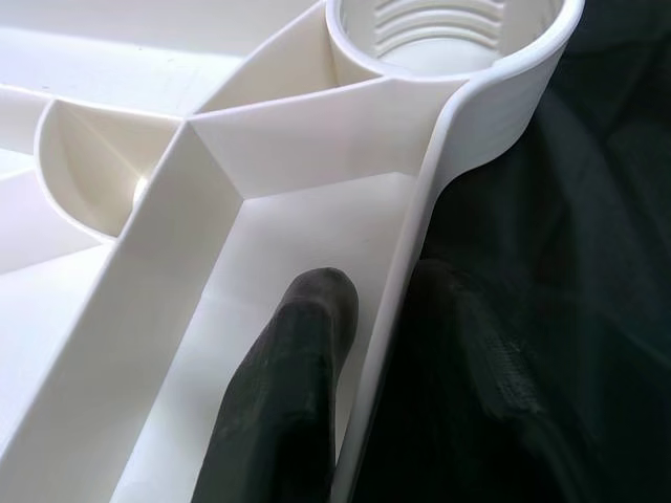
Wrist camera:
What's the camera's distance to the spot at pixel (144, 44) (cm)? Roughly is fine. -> 18 cm or so.
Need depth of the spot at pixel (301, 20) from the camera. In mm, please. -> The spot at pixel (301, 20) sits about 113 mm away.
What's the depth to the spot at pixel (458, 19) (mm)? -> Depth: 126 mm.
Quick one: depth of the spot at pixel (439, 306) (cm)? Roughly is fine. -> It's 7 cm away.
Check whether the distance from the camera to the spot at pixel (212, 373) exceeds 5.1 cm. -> yes
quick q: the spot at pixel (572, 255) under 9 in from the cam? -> yes
